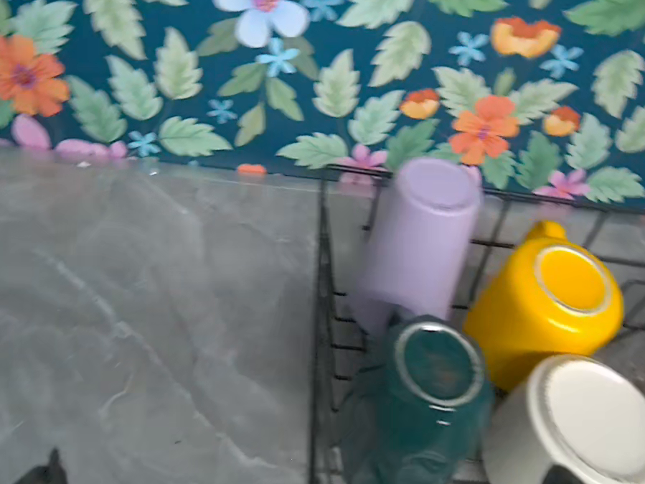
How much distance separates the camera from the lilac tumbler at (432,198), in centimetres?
Somewhere near 32 centimetres.
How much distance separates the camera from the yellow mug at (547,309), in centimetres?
Somewhere near 31 centimetres.
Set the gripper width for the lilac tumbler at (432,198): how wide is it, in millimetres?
That'd be about 70 millimetres.
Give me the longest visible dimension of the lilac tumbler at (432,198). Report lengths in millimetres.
Roughly 105 millimetres at its longest.
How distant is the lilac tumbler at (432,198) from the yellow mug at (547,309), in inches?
That's roughly 4 inches.
